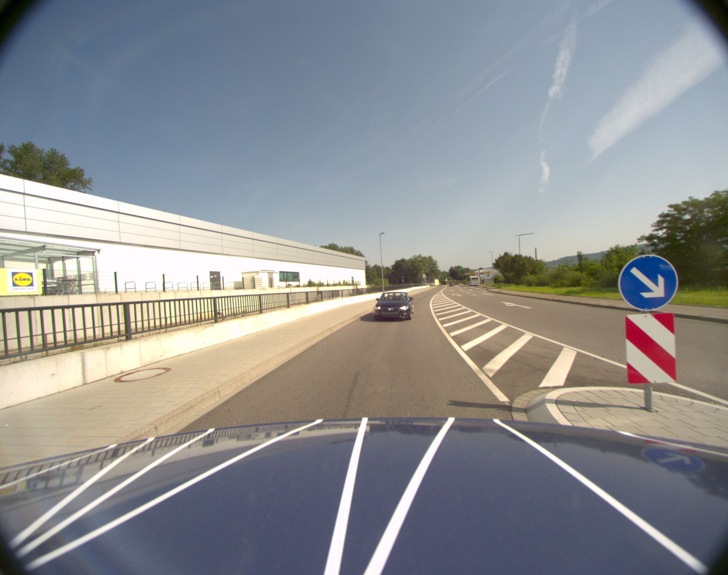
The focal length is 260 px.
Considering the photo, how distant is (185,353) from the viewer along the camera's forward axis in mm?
6276

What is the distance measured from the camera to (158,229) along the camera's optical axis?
2080 cm

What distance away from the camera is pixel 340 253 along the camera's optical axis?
5026 cm

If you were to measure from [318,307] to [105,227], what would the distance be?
16.1 metres

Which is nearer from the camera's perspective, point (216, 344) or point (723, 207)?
point (216, 344)

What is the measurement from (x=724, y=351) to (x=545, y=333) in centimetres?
332

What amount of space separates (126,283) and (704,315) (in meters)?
31.6

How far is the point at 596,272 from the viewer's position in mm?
30792

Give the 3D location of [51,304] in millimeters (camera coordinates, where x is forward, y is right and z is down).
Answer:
(10423, -12798, 559)

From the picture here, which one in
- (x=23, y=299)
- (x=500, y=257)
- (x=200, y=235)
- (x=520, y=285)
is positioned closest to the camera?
(x=23, y=299)

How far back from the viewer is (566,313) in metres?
12.4

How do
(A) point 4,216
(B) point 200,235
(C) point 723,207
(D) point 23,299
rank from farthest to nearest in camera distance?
(B) point 200,235, (C) point 723,207, (A) point 4,216, (D) point 23,299

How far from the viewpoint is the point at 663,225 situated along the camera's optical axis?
2102 centimetres

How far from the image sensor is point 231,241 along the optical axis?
27212mm

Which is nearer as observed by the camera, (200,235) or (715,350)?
(715,350)

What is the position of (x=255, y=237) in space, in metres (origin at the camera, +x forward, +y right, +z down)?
(30.39, -13.12, -6.26)

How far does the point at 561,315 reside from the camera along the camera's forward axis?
11950mm

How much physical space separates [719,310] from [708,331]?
423 cm

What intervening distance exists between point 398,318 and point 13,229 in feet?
71.0

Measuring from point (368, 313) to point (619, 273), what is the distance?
2420 centimetres

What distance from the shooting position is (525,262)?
43.1 metres

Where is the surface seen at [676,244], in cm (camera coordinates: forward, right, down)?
(1929, 2345, -344)

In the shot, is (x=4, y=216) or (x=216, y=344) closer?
(x=216, y=344)
